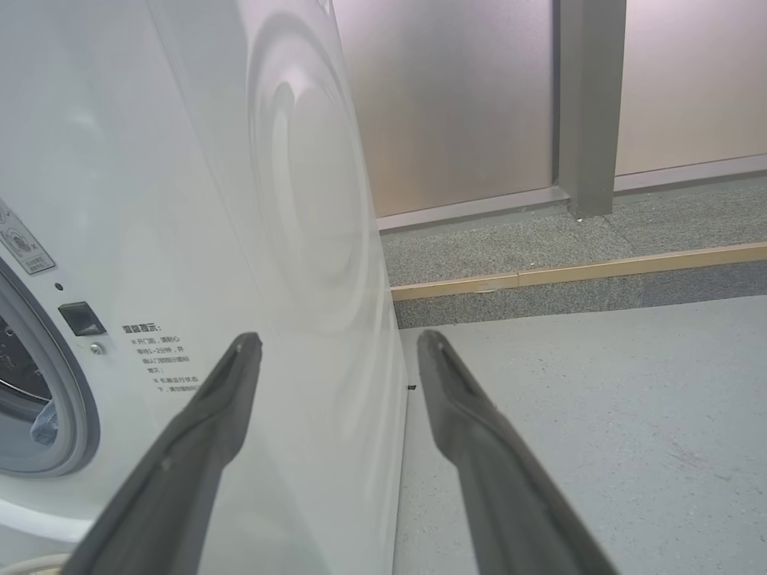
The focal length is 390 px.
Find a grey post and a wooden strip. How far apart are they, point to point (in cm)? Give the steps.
Grey post: at (592, 41), depth ≈ 80.9 cm
Wooden strip: at (645, 262), depth ≈ 77.5 cm
Difference across the image ≈ 47.8 cm
Depth difference = 80.9 − 77.5 = 3.4 cm
Total distance = √(difference across the image² + depth difference²) = √(47.8² + 3.4²) = 47.9 cm
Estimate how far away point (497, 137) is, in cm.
103.4
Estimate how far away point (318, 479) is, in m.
0.300
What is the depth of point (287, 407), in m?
0.263
